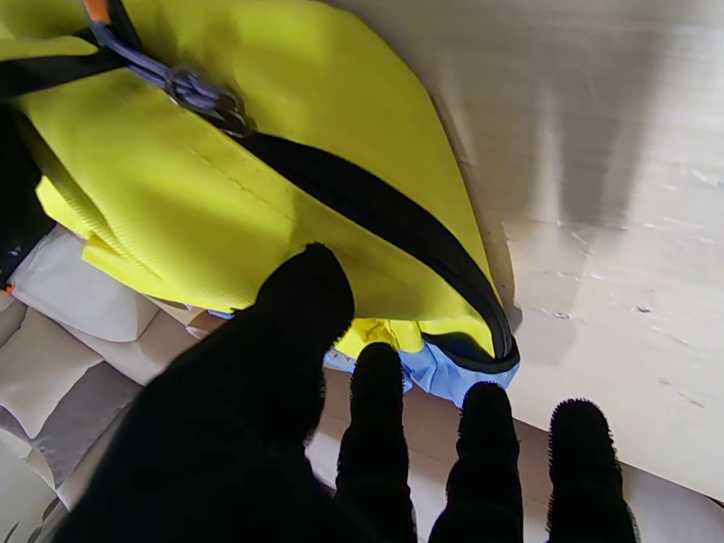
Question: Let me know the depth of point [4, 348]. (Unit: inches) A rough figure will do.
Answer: 36

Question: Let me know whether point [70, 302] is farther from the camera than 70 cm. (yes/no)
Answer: yes

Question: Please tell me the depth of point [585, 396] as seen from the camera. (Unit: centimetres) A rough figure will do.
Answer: 32

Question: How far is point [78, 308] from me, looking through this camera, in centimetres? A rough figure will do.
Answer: 91

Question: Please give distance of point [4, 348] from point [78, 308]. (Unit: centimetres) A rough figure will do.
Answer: 17

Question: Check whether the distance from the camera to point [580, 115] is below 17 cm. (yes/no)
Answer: yes

